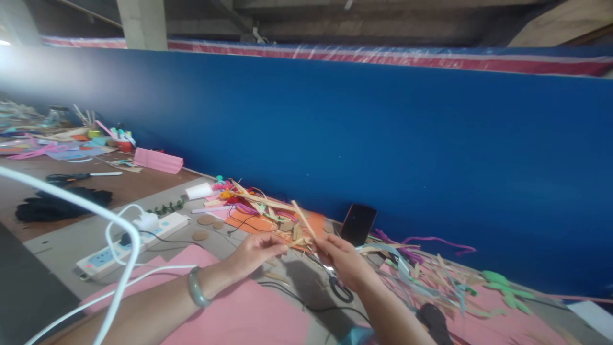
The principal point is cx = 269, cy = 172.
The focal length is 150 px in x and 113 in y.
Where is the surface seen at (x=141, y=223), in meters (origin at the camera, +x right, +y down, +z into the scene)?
(-0.281, 0.149, 0.335)

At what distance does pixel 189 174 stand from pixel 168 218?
36.9 cm

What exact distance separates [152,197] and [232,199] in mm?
255

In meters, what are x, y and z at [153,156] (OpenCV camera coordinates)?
(-0.538, -0.098, 0.704)

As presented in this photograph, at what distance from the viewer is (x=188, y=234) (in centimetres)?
39.9

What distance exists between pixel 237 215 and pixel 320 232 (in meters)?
0.28

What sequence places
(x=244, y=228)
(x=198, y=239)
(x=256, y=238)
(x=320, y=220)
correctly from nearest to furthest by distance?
(x=256, y=238), (x=198, y=239), (x=244, y=228), (x=320, y=220)

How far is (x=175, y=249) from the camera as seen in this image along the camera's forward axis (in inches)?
13.67

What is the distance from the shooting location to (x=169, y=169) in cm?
71.3

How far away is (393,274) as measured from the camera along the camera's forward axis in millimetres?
397

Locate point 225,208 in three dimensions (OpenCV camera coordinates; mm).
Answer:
(-150, 166, 520)

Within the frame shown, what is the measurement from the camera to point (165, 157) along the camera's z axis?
27.78 inches

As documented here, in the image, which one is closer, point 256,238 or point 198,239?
point 256,238

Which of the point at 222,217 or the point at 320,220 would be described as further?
the point at 320,220

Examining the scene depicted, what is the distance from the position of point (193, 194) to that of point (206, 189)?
0.153 feet

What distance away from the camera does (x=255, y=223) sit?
18.92 inches

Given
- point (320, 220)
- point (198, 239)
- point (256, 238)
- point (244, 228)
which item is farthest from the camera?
point (320, 220)

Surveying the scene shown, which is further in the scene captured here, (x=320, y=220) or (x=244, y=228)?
(x=320, y=220)

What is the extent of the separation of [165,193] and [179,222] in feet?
0.68

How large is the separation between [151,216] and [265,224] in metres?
0.30

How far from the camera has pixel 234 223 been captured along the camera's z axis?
0.47 meters

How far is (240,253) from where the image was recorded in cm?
26.8

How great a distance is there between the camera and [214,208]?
1.677 ft
